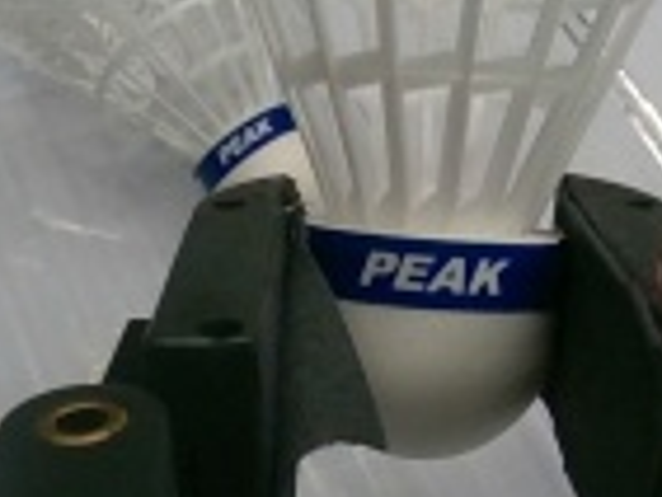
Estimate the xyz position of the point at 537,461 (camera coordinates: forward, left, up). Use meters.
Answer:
(0.206, -0.043, -0.044)

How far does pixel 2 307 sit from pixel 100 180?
0.04m

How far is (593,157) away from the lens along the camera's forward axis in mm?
254

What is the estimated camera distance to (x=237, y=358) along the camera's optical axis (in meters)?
0.08

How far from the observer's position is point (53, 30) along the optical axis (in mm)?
207

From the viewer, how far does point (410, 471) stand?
202mm

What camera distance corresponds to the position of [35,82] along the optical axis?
0.24 metres

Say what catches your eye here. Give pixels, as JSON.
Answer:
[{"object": "white shuttlecock", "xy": [434, 119]}]

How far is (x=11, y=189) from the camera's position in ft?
0.74

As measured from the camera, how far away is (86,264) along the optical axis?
0.716 ft

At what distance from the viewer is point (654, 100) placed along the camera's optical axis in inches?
10.52

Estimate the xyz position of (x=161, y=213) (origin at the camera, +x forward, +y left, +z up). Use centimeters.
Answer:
(22.8, 3.7, 0.7)
